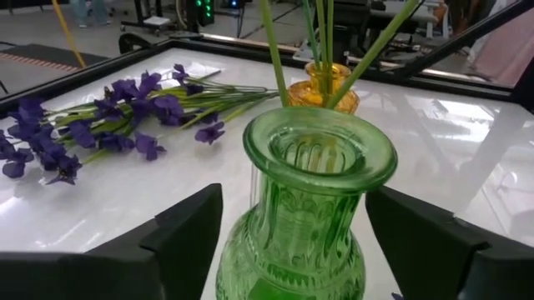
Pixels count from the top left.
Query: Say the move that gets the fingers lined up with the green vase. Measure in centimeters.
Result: right by 0 / up by 2
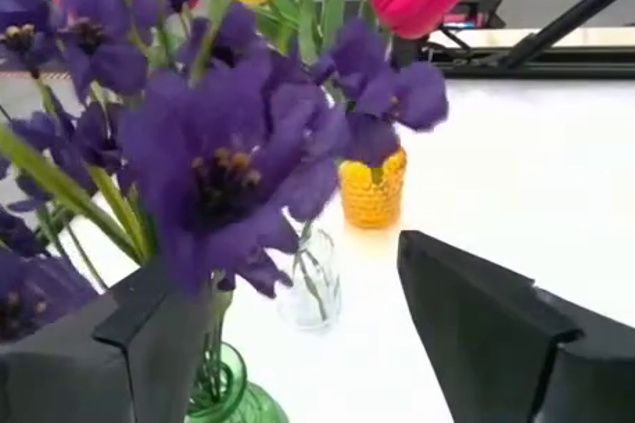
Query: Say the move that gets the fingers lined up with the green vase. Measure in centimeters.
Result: left by 2 / down by 13
